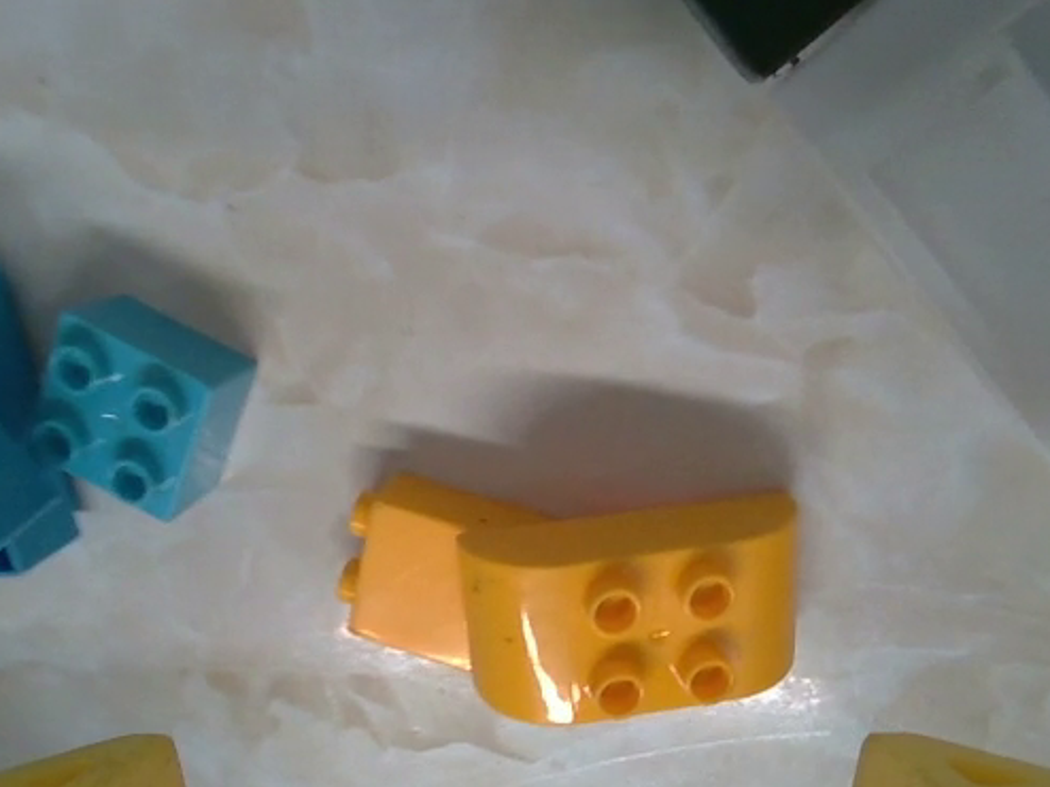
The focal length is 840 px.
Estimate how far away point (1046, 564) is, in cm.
15.6
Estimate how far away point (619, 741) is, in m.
0.185
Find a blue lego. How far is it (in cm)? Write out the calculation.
Position in the image: (141, 398)
Edge pixels: (98, 483), (178, 323)
Apparent span = √((178 − 98)² + (483 − 323)²) = 179 px
Real span ≈ 3.5 cm
Depth = focal length × real span / apparent span = 840 × 3.5 / 179 = 16.4 cm
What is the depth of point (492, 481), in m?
0.169
